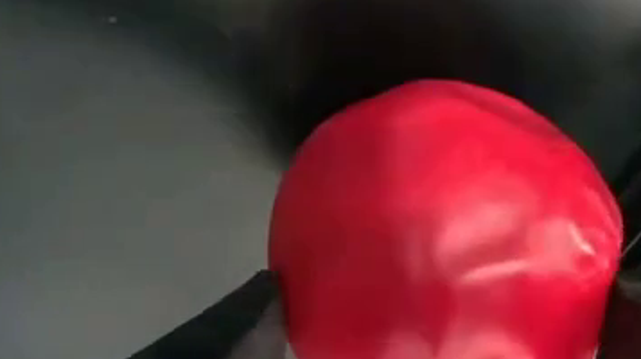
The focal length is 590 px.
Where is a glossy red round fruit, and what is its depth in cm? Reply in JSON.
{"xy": [446, 241], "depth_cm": 9.1}
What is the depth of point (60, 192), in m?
0.13
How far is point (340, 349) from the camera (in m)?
0.10
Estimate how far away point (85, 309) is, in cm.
15.3
